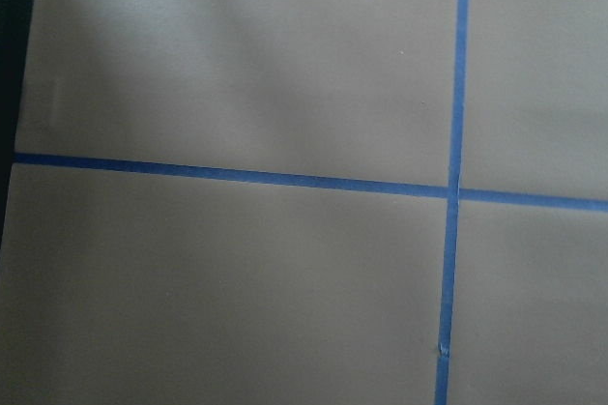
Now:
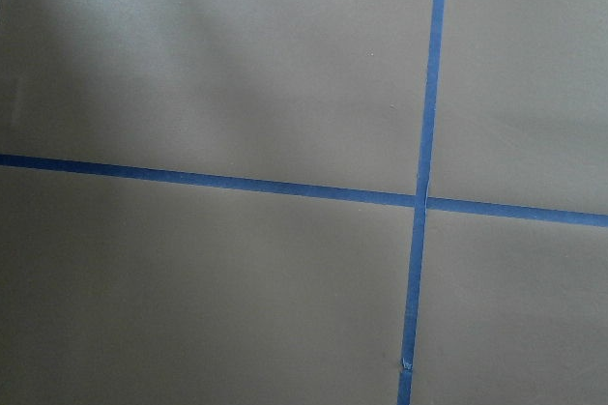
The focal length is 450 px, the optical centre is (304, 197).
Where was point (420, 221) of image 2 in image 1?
[453, 212]
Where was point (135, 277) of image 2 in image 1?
[178, 272]
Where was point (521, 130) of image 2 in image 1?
[546, 123]
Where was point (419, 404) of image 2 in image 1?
[457, 387]
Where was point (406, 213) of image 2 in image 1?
[439, 204]
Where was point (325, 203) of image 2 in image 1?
[361, 196]
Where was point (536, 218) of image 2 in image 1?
[563, 207]
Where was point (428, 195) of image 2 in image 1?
[460, 187]
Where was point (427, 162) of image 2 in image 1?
[458, 155]
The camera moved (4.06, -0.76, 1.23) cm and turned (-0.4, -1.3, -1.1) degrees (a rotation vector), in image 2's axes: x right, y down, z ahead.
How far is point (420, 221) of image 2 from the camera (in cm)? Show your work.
Same point in image 1: (453, 212)
Lens distortion: small
With the camera's turn undone = (453, 212) rotated by (0.4, 1.3, 1.1) degrees = (464, 212)
Shift in x = 464 - 420 = 44 px
Pixels from centre = 464 - 304 = 160 px
Depth = (focal length * move right - pixels from centre * move ahead) / shift = (450 * 4.06 - 160 * 1.23) / 44 = (1827 - 196.8) / 44 = 1630.2 / 44 = 37.1 cm
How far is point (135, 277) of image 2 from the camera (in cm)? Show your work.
Same point in image 1: (178, 272)
Lens distortion: small
With the camera's turn undone = (178, 272) rotated by (0.4, 1.3, 1.1) degrees = (188, 266)
Shift in x = 188 - 135 = 53 px
Pixels from centre = 188 - 304 = -116 px
Depth = (focal length * move right - pixels from centre * move ahead) / shift = (450 * 4.06 - (-116) * 1.23) / 53 = (1827 - (-142.68)) / 53 = 1969.68 / 53 = 37.2 cm
